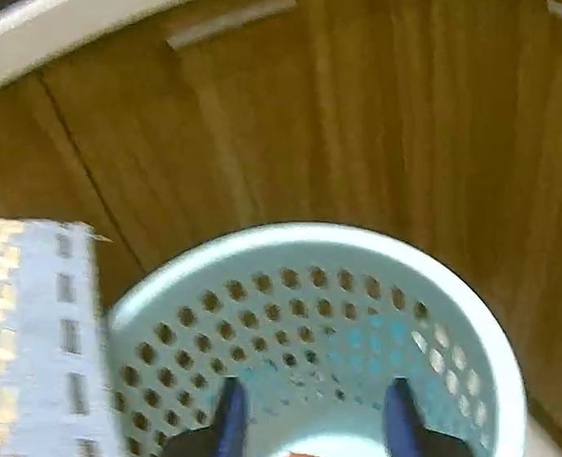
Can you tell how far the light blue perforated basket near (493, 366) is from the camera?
Estimated at 24.0 centimetres.
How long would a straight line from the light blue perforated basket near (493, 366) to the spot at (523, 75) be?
About 38.3 centimetres.
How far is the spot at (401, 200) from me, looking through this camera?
77.8 centimetres or so.
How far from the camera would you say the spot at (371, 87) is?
That's 62.9 centimetres.
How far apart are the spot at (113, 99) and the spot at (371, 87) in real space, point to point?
32.3 centimetres or so.
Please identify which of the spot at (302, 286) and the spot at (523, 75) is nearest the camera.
The spot at (302, 286) is in front.
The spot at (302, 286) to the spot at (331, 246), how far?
roughly 4.6 centimetres
